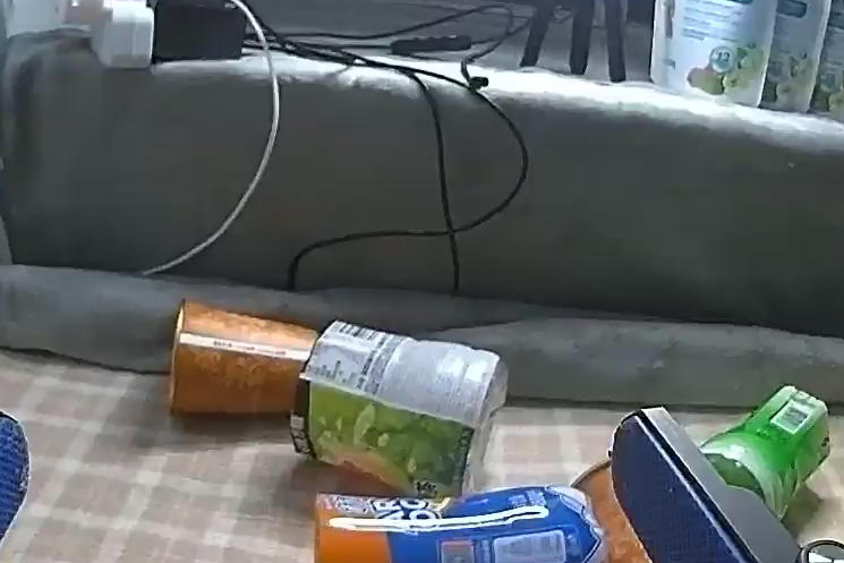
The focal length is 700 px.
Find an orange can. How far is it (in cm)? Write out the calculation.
Location: (231, 360)
Endpoints: (226, 414), (249, 316)
Apparent span = √((249 − 226)² + (414 − 316)²) = 101 px
Real span ≈ 5.8 cm
Distance from the camera = focal length × real span ÷ apparent span = 700 × 5.8 ÷ 101 = 40.2 cm
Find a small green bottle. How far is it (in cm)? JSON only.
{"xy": [778, 448], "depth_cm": 29.3}
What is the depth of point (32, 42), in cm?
46.3
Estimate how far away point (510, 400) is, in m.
0.44
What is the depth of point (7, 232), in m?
0.49
